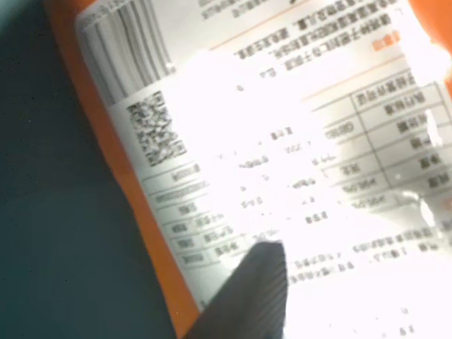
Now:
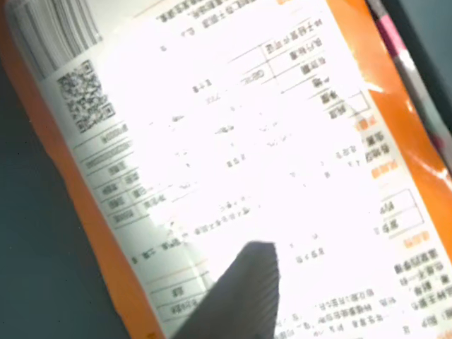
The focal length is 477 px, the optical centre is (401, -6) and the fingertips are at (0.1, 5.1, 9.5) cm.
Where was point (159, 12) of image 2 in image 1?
[237, 47]
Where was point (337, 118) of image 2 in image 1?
[438, 186]
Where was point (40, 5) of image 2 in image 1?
[111, 26]
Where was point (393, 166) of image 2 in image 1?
out of view
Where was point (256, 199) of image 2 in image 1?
[338, 261]
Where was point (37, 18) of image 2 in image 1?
[108, 40]
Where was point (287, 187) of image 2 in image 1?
[375, 255]
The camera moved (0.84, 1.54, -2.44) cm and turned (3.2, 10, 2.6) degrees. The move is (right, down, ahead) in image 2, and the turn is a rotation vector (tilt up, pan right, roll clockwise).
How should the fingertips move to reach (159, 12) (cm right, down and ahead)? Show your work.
In image 1: (237, 47)
Lens distortion: small
With the camera's turn undone = (237, 47) rotated by (-3.2, -10, -2.6) degrees = (138, 90)
Shift in y = 90 − 12 = 78 px
Pixels from centre = 90 − (-6) = 96 px
Depth = (focal length × move down − pixels from centre × move ahead) ÷ shift = (477 × 1.54 − 96 × (-2.44)) ÷ 78 = (734.58 − (-234.24)) ÷ 78 = 968.82 ÷ 78 = 12.4 cm
Right of the camera = (x − centre x) × depth ÷ focal length = (159 − 401) × 12.4 ÷ 477 = -6.3 cm
Down from the camera = (y − centre y) × depth ÷ focal length = (12 − (-6)) × 12.4 ÷ 477 = 0.5 cm
Offset = (right, down, depth) − fingertips = (-6.3, 0.5, 12.4) − (0.1, 5.1, 9.5) = (-6.4, -4.6, 2.9) cm
If I closed now, would that point be between the fingertips? no
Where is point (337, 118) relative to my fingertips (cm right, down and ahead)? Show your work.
In image 1: (438, 186)
Lens distortion: small
With the camera's turn undone = (438, 186) rotated by (-3.2, -10, -2.6) degrees = (364, 218)
Shift in y = 218 − 118 = 100 px
Pixels from centre = 218 − (-6) = 224 px
Depth = (focal length × move down − pixels from centre × move ahead) ÷ shift = (477 × 1.54 − 224 × (-2.44)) ÷ 100 = (734.58 − (-546.56)) ÷ 100 = 1281.14 ÷ 100 = 12.8 cm
Right of the camera ≈ -1.7 cm
Down from the camera ≈ 3.1 cm
Offset = (right, down, depth) − fingertips = (-1.7, 3.1, 12.8) − (0.1, 5.1, 9.5) = (-1.8, -2.0, 3.3) cm
If I closed now, would that point be between the fingertips? no
